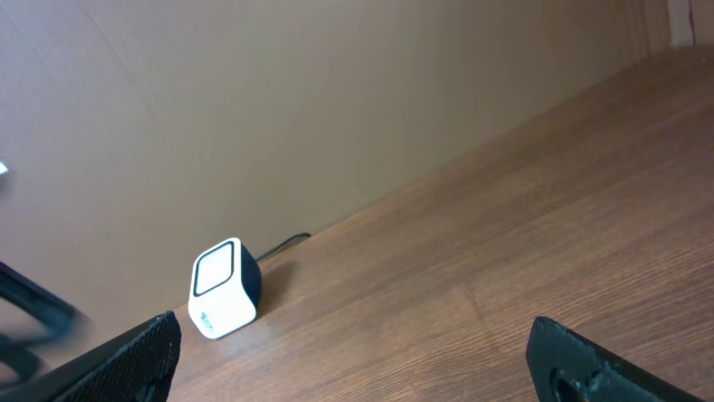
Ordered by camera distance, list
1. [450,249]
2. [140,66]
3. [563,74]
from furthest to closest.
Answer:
[563,74]
[140,66]
[450,249]

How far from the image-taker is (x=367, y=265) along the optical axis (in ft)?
1.568

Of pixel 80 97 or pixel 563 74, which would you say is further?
pixel 563 74

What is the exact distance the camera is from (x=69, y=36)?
0.499m

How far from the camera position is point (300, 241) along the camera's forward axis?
0.651 meters

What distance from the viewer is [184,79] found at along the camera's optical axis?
53.5 centimetres

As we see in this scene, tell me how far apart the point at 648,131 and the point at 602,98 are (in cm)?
14.2

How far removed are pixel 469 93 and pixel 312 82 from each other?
0.820ft

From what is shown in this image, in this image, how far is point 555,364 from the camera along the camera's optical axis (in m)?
0.082

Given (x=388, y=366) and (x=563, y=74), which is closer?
(x=388, y=366)

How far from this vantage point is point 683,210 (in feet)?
0.994

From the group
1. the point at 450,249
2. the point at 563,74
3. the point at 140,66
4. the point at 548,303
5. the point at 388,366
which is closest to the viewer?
the point at 548,303

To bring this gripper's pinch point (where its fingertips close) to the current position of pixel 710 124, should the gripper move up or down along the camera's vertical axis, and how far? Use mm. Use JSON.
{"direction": "up", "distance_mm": 113}

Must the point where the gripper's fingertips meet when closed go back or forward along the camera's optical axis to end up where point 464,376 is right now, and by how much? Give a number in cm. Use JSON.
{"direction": "forward", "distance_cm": 18.2}

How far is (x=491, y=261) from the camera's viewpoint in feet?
1.203

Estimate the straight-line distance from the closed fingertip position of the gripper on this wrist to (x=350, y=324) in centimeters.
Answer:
31.7

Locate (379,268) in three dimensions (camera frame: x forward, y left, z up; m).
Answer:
(0.456, -0.033, -0.087)

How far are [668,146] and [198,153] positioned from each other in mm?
616

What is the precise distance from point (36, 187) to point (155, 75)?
0.901 feet

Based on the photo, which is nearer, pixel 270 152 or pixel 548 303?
pixel 548 303

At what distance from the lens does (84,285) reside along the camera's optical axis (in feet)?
2.126

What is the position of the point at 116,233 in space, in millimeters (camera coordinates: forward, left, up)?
(617, 407, -59)

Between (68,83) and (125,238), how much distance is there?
0.258m

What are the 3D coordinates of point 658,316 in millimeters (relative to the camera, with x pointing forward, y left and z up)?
(243, -207, -79)

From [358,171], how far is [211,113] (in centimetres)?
25.0

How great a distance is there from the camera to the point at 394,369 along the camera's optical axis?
1.038 feet

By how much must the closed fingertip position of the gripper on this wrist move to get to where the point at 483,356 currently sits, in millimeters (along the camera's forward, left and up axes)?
(189, -103, -89)
